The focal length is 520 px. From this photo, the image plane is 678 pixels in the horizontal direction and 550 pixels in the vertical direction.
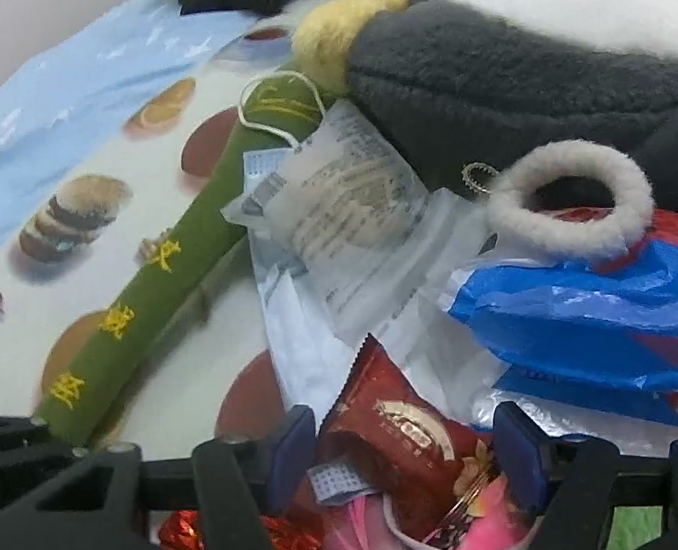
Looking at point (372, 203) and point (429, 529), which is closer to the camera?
point (429, 529)

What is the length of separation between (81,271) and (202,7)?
41.7cm

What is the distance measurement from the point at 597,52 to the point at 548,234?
8.2 centimetres

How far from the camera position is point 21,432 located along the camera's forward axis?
0.523 feet

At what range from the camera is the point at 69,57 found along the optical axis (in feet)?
2.062

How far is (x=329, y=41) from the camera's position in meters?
0.219

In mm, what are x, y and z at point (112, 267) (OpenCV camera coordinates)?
(-135, -5, 289)

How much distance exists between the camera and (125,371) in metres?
0.213

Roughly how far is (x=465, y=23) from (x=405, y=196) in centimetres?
7.8

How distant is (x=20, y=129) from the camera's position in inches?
19.21

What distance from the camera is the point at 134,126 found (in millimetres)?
405

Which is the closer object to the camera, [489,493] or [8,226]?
[489,493]

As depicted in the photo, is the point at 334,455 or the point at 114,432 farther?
the point at 114,432

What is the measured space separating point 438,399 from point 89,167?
332 millimetres

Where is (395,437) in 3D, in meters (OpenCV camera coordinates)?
(0.016, 0.049, 0.150)

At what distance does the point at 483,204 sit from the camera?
0.706 ft

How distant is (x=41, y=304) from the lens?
282 millimetres
